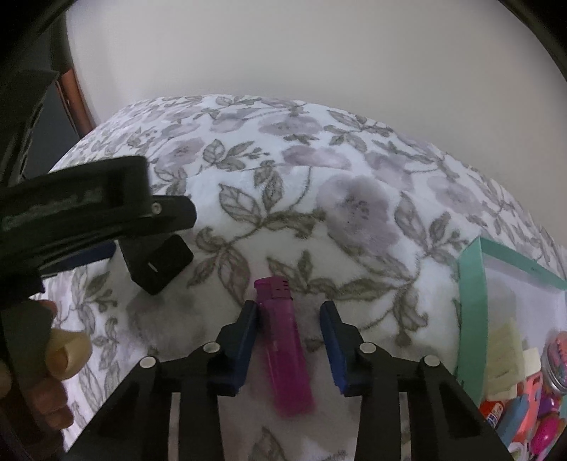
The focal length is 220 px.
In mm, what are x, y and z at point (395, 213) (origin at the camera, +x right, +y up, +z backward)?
(88, 30, -160)

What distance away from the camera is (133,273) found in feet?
0.353

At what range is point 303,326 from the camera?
4.76 inches

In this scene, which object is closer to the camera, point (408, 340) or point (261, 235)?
point (408, 340)

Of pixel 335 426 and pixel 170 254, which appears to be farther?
pixel 170 254

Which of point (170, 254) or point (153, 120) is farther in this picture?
point (153, 120)

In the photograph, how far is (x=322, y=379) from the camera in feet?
0.341

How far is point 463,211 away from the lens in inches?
6.56

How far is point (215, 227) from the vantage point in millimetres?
159

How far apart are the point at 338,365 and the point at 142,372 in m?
0.077

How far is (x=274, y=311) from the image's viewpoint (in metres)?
0.113

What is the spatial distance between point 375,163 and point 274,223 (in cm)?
12.7

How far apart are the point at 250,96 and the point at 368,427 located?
42.2cm

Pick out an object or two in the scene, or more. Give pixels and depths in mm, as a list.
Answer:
- teal-rimmed bin (471,284): 111 mm
- purple lighter (285,351): 104 mm

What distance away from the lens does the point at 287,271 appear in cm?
13.9

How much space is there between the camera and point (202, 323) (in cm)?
12.1

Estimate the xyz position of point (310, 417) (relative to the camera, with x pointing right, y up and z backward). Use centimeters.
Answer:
(1.2, -9.1, -9.2)

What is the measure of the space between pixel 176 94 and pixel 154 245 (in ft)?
1.619
